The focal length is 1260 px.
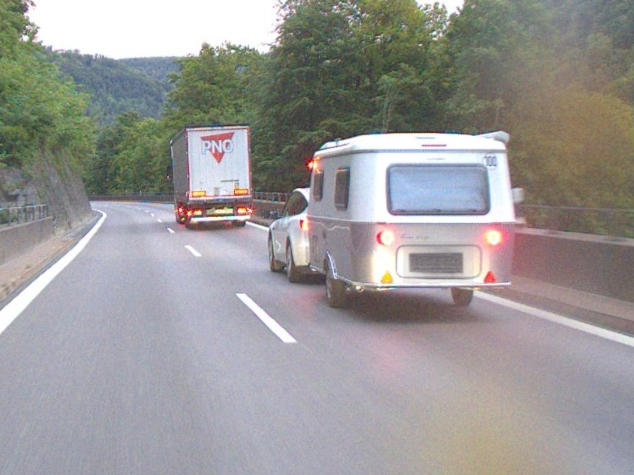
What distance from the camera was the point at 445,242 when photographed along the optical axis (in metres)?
14.7

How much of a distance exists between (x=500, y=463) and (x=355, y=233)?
823 centimetres

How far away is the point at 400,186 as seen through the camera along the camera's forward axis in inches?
576

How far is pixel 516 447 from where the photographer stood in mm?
7945

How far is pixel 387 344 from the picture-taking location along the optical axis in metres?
13.2

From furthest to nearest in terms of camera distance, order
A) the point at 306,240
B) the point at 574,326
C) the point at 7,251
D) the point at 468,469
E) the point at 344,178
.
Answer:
the point at 7,251
the point at 306,240
the point at 344,178
the point at 574,326
the point at 468,469

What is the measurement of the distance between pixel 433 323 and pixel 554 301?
2.69 metres

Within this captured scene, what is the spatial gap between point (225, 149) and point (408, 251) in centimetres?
3473

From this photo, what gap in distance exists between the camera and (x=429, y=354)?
12.4m

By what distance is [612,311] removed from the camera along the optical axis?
15320 millimetres

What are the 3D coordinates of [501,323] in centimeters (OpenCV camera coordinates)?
(216, 96, 1526)

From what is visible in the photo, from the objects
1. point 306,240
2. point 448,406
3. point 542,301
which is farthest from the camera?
point 306,240

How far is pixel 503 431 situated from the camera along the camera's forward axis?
853 cm

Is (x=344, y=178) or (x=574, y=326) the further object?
(x=344, y=178)

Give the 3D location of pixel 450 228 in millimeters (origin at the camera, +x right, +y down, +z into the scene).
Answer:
(1505, -98, 14651)

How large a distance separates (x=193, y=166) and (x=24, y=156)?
6.67 meters

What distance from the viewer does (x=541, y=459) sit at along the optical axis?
7648 mm

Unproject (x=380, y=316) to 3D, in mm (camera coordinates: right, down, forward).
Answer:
(730, 873, 14799)

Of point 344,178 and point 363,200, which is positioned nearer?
point 363,200

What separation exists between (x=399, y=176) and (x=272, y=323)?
7.39 feet

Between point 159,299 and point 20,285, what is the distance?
11.8 feet

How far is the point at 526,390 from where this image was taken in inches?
404

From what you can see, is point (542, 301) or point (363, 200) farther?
point (542, 301)
